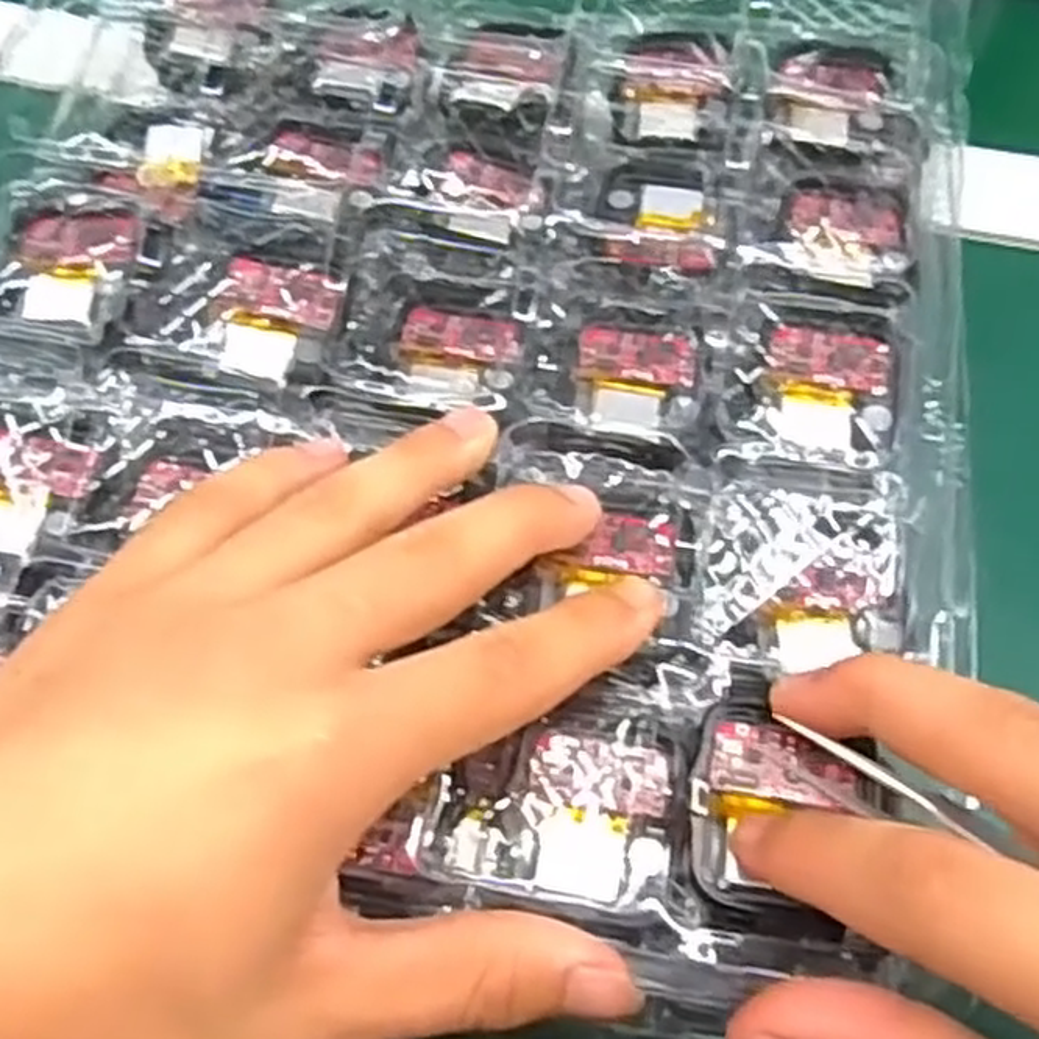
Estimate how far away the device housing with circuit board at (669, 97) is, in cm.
32.7
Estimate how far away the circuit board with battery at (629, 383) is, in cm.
27.6
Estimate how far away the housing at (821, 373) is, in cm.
26.6
